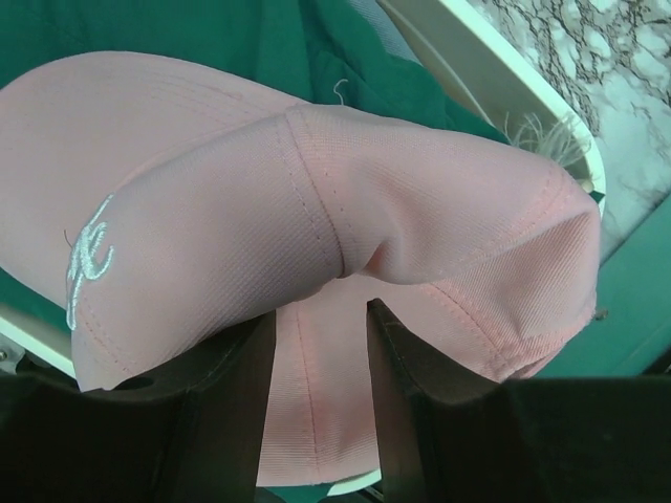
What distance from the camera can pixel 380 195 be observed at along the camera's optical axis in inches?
4.09

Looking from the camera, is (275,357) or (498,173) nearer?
(498,173)

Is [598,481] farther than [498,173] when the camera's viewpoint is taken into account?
No

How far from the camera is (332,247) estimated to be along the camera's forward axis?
0.103 meters

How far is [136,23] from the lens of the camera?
0.613ft

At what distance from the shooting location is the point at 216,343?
0.100 metres

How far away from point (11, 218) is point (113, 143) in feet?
0.205

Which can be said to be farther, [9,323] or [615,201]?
[615,201]

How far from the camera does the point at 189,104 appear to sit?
181 millimetres

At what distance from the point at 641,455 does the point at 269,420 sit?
0.158 m

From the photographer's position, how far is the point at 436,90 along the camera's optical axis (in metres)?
0.185

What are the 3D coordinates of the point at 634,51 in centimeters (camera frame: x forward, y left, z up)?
(27.6, -20.1, 13.9)

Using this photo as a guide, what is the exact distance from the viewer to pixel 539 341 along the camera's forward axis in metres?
0.161

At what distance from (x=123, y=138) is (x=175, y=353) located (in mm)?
126

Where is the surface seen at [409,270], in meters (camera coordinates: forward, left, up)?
(0.114, -0.020, -0.004)

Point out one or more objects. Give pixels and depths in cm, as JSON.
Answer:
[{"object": "pink cap", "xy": [210, 211], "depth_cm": 10.4}]

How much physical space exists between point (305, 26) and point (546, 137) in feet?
0.413

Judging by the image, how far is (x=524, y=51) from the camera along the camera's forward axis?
273 mm
